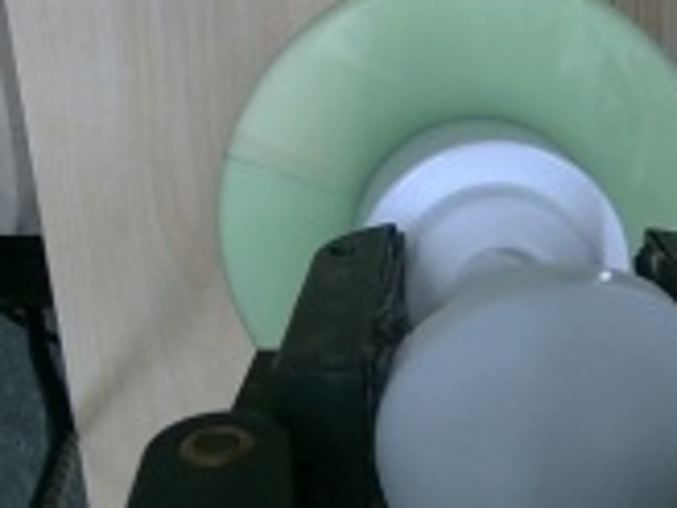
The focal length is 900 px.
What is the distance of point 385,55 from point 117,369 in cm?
27.8

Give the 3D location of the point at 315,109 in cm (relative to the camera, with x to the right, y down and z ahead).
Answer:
(-0.4, -2.6, 16.2)

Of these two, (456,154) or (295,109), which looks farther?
(295,109)

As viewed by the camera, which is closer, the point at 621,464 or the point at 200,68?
the point at 621,464

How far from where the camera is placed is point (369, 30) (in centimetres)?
15.5

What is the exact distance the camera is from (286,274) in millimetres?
173

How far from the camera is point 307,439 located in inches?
3.13

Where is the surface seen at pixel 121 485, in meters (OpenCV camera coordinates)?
(-0.095, 0.104, 0.417)

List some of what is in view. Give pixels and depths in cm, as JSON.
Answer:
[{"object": "green shoulder", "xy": [295, 167], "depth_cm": 16.6}]

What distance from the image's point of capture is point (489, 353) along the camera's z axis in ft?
0.247

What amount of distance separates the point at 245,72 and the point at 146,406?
6.01 inches

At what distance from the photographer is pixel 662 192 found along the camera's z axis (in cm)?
16.2

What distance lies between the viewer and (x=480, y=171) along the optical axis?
121 mm

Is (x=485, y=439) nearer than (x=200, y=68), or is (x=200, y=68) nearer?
(x=485, y=439)

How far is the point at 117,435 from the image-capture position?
410 mm

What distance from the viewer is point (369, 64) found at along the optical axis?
0.519 ft

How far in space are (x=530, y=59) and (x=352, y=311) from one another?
3.37 inches

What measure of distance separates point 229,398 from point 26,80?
0.156 meters
